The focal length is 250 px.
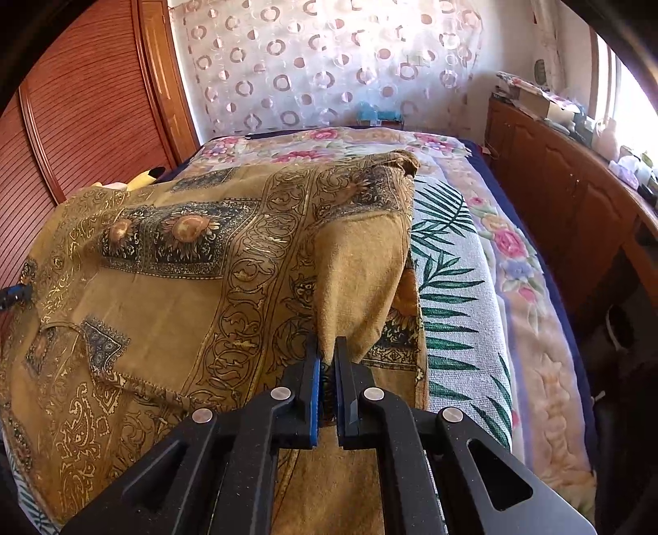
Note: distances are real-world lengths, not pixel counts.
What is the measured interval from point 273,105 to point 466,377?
2.099m

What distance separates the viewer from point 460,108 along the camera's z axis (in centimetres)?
135.4

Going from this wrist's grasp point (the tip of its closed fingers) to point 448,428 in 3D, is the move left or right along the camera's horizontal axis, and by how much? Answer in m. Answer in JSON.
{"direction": "right", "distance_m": 0.033}

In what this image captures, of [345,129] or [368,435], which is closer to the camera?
[368,435]

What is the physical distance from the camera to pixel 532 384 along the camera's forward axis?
301 mm

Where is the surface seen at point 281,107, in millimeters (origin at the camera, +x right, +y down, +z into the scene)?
(-357, -1337, 1604)

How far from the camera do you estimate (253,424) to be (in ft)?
0.197

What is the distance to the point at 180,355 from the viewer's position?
0.137 metres

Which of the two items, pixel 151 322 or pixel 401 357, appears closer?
pixel 401 357

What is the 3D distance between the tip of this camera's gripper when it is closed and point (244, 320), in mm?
56

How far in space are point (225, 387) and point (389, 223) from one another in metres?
0.136

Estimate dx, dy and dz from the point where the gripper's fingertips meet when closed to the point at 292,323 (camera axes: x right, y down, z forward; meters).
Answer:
(-0.021, -0.013, 0.012)

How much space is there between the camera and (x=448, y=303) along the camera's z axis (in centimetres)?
15.7

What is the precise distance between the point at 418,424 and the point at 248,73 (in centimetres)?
218.1

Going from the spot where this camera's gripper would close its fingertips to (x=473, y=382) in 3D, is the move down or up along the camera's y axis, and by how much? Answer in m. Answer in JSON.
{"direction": "down", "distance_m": 0.022}

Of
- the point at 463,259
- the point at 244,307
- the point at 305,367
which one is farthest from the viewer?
the point at 463,259

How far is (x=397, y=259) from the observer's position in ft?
0.460

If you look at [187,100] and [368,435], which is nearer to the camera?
[368,435]

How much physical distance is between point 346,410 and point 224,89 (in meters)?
2.273

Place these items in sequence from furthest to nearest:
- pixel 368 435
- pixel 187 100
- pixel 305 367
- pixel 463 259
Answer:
pixel 187 100 > pixel 463 259 > pixel 305 367 > pixel 368 435

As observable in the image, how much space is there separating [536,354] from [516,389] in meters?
0.086

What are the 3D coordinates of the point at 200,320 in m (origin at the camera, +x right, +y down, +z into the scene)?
(-0.085, 0.027, 0.153)

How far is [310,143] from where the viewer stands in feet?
3.533

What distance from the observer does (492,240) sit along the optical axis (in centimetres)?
55.8

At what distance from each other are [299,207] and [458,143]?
1.230 m

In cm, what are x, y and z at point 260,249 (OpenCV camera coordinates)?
(-4.7, -2.2, 17.2)

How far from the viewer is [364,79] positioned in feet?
4.513
